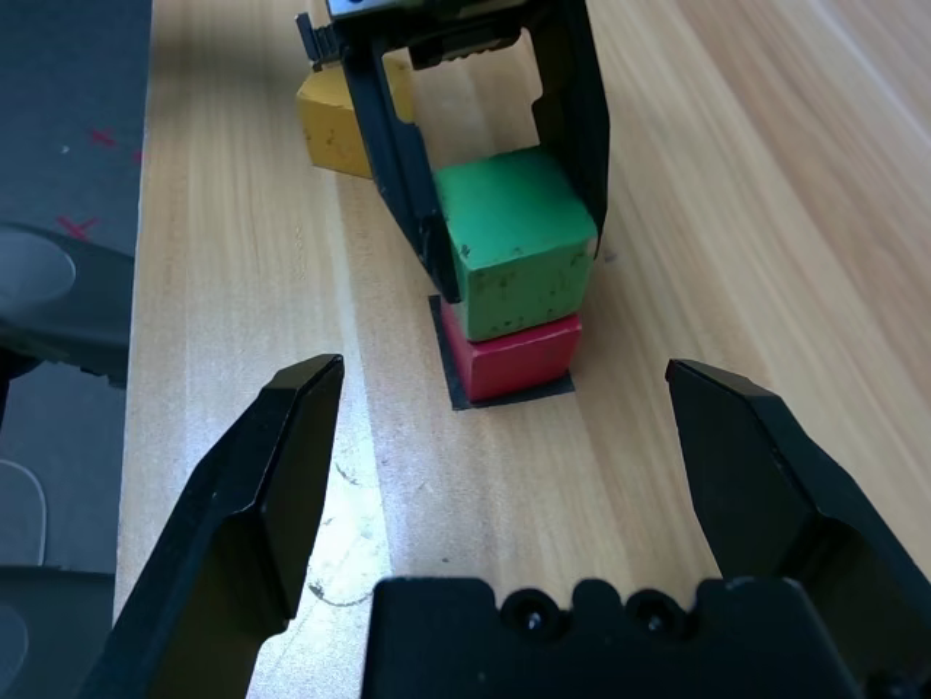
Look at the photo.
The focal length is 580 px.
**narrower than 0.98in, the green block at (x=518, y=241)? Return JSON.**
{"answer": false}

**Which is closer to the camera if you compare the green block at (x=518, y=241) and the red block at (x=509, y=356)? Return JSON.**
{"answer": "green block"}

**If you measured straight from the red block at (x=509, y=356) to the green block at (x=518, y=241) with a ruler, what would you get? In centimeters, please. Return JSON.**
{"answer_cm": 4.9}

